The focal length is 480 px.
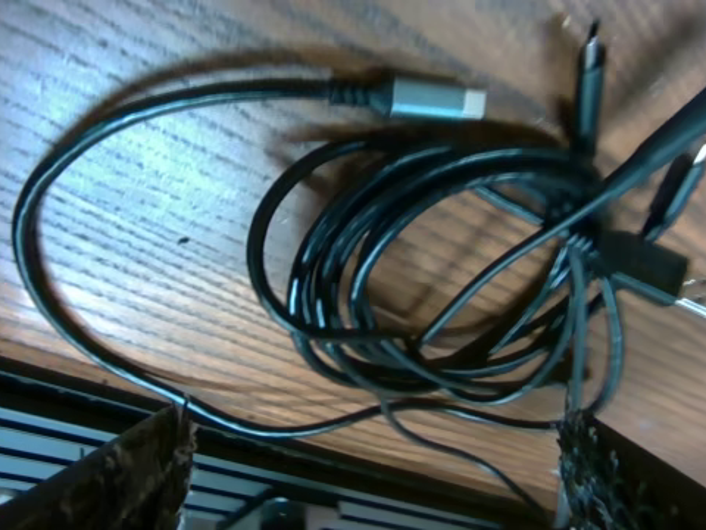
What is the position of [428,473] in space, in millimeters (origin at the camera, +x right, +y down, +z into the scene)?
(46, 126, 285)

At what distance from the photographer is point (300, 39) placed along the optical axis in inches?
4.61

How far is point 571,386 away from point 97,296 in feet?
0.673

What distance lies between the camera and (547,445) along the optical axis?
277 millimetres

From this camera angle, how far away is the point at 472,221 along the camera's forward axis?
16.0 cm

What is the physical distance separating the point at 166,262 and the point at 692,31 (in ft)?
0.553

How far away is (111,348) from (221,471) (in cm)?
7.8

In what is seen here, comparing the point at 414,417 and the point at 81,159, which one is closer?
the point at 81,159

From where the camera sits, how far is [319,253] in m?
0.145

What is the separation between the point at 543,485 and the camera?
1.040ft

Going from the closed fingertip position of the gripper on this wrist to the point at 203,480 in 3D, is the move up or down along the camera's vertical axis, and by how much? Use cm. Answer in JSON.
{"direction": "down", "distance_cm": 6.5}

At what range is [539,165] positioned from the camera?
0.425 ft

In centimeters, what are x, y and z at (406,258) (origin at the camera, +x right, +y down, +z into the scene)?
(1.9, -0.2, 16.8)

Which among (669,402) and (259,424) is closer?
(259,424)

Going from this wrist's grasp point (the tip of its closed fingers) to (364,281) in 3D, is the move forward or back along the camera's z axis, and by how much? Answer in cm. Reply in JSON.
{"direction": "forward", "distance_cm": 4.9}

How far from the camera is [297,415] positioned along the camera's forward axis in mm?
229

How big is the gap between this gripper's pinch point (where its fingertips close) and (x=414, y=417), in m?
0.153

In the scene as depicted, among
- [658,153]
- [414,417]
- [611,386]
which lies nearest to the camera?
[658,153]

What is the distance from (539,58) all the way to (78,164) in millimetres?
128

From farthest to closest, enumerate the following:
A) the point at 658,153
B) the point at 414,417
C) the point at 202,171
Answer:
the point at 414,417, the point at 202,171, the point at 658,153

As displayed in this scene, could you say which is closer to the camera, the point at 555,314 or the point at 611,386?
the point at 555,314

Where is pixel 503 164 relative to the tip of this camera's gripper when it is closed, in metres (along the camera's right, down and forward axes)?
(0.037, -0.062, 0.034)

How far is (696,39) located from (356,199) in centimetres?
10.2

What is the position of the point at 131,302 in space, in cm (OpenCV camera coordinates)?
(-7.7, 1.3, 17.1)

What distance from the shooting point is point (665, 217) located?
0.519 ft

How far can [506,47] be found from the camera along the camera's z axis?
0.399 feet

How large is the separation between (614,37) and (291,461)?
22.0cm
